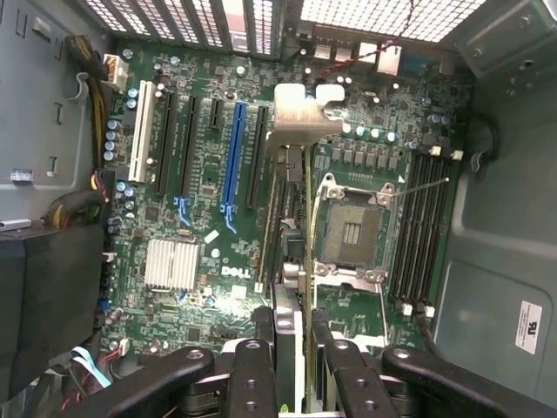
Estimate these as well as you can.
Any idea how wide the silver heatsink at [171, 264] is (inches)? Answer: 1.8
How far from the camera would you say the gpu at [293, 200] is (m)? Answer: 0.310
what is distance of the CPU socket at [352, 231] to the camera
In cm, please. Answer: 31.5
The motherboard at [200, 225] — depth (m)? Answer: 0.311
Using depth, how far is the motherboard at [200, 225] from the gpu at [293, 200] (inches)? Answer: 3.4
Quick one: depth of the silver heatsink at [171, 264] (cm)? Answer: 30.4
